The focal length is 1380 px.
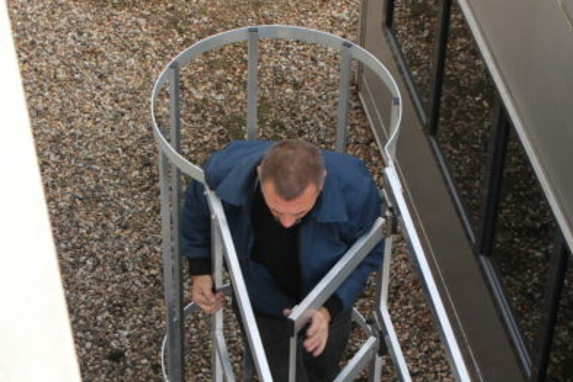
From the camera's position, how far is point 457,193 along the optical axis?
1046 cm

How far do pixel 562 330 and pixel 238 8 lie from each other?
20.8ft

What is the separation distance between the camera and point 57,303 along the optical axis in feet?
7.38

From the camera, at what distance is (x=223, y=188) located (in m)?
5.54

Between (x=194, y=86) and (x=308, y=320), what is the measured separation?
747 cm

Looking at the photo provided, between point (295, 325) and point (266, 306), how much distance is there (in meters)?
1.19

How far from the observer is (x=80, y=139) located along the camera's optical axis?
489 inches

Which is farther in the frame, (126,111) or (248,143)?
(126,111)

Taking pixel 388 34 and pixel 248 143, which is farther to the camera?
pixel 388 34

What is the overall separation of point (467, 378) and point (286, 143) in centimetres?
150

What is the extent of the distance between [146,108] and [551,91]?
5.35 metres

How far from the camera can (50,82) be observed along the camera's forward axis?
1304 cm

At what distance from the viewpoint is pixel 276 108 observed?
12.6m

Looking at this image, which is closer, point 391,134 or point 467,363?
point 391,134

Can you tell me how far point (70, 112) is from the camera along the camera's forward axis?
1269 cm

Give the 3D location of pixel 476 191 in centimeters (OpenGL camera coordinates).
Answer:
(138, 0, -1002)

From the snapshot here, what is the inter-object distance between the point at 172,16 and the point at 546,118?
620 centimetres

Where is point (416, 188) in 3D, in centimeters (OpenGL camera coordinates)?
(108, 2, -1153)

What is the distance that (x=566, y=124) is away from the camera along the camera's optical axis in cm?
792

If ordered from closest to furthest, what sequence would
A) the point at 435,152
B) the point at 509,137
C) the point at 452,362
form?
1. the point at 452,362
2. the point at 509,137
3. the point at 435,152

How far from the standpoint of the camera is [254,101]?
22.4 ft

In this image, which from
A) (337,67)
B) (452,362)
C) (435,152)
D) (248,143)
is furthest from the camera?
(337,67)

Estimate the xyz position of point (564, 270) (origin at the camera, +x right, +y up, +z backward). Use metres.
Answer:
(1.70, -0.48, -8.40)
